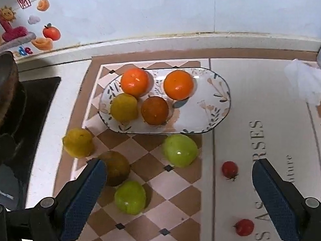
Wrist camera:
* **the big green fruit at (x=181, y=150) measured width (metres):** 0.06
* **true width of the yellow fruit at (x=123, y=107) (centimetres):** 6
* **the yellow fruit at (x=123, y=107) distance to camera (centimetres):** 38
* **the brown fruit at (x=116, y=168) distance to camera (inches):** 12
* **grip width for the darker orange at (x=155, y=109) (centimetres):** 5
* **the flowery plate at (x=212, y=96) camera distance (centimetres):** 42
